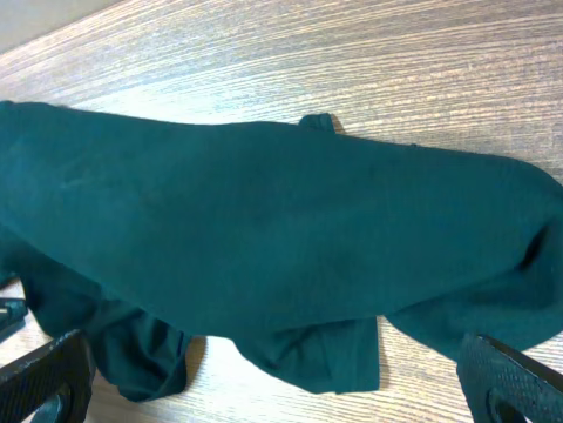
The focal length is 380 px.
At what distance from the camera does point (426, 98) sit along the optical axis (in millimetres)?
246

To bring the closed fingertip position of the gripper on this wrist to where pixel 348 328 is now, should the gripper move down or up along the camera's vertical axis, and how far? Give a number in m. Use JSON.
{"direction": "down", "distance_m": 0.043}

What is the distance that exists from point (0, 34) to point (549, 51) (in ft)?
1.797

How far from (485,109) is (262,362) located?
22.2 centimetres

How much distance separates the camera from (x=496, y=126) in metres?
0.227

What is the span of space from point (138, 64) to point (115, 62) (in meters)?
0.035

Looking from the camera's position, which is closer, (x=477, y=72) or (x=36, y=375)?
(x=36, y=375)

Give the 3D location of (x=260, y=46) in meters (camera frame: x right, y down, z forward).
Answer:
(-0.016, -0.133, 0.307)

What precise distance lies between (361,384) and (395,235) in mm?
102

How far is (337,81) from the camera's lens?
0.275 metres

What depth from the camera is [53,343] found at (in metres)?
0.082

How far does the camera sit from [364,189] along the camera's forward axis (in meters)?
0.240

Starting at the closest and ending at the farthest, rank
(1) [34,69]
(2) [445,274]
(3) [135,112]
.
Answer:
(2) [445,274] → (3) [135,112] → (1) [34,69]

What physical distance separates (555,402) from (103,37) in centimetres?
46.0

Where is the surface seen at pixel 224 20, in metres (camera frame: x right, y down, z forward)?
(-0.049, -0.164, 0.326)

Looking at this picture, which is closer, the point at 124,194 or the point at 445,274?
the point at 445,274

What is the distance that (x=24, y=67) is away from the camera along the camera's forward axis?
1.511ft

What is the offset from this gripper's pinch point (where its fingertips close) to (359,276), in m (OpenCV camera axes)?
(0.049, 0.007, 0.145)

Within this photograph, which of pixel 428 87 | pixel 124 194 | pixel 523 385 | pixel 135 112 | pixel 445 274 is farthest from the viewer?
pixel 135 112

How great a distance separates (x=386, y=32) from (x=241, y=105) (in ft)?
0.404

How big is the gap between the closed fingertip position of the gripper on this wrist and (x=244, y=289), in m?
0.176

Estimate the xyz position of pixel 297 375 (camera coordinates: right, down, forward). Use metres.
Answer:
(0.011, 0.112, 0.261)

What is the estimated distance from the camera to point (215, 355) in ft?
1.003

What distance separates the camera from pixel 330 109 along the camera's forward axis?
0.276 metres

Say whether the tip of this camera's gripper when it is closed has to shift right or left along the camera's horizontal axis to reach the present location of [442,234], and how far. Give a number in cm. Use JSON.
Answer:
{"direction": "right", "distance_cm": 9.2}

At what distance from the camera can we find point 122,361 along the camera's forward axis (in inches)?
12.74

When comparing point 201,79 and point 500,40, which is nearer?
point 500,40
